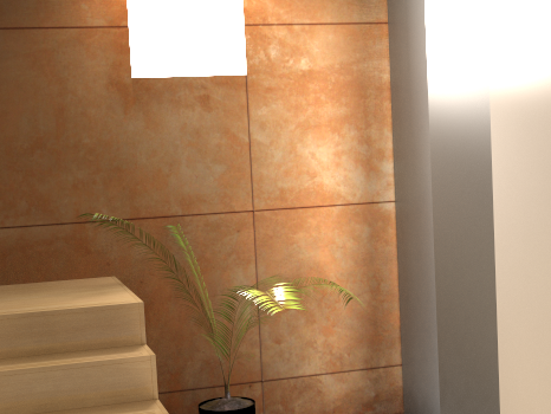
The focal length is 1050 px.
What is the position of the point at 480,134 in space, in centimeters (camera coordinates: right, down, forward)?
(90, -32, 457)

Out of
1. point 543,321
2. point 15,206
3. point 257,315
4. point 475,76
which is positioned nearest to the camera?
point 543,321

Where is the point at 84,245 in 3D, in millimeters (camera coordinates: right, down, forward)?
(-964, 195, 5332)

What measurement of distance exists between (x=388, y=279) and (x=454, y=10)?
1.70m

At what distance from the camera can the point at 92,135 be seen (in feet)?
17.5

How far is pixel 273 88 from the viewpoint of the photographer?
5.56 meters

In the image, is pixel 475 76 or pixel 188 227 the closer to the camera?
pixel 475 76

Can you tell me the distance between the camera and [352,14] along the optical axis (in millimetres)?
5657

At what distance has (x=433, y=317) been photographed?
17.6ft

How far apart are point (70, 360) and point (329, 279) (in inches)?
74.4

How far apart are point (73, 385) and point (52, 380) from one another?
0.28ft

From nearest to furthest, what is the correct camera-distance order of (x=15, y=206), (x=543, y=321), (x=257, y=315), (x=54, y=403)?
(x=543, y=321)
(x=54, y=403)
(x=15, y=206)
(x=257, y=315)

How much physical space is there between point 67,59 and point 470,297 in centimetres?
229

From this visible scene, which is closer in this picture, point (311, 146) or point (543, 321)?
point (543, 321)

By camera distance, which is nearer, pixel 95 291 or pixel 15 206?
pixel 95 291

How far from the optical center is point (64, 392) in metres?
4.09

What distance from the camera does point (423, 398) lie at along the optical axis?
5540mm

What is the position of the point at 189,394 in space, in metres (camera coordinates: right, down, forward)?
(-0.45, 0.99, 5.51)

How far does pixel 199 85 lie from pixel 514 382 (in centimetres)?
232

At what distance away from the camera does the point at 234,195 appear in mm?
5527

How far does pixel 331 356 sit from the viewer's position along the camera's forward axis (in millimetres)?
5710

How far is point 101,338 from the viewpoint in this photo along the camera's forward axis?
172 inches

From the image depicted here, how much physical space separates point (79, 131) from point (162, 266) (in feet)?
2.64
